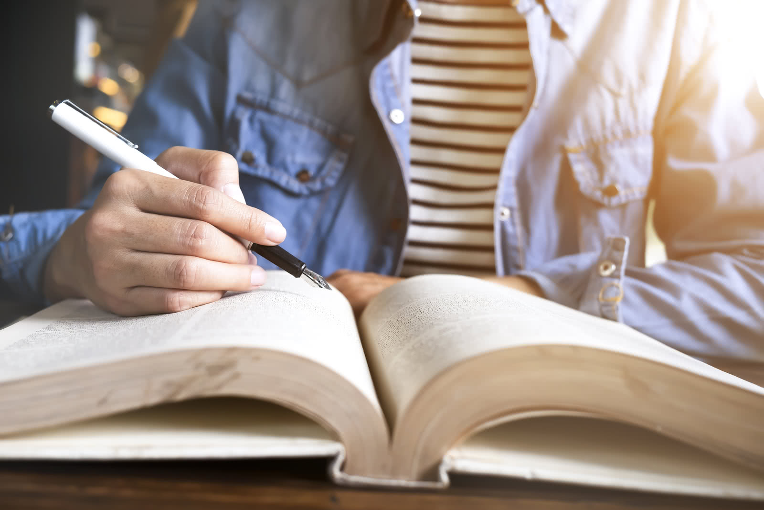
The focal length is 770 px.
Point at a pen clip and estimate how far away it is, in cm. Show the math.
Pixel: (99, 122)
Endpoints: (57, 101), (137, 147)
Span in pixels = √((137 - 57)² + (147 - 101)²) = 92 px
Real span ≈ 3.7 cm
Distance = focal length · real span / span in pixels = 770 · 3.7 / 92 = 31.0 cm
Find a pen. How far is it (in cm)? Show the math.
Pixel: (147, 164)
Endpoints: (53, 104), (330, 287)
Span in pixels = √((330 - 53)² + (287 - 104)²) = 332 px
Real span ≈ 13.3 cm
Distance = focal length · real span / span in pixels = 770 · 13.3 / 332 = 30.8 cm
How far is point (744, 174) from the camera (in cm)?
43.2
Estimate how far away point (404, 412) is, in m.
0.233
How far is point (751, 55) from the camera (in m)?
0.453
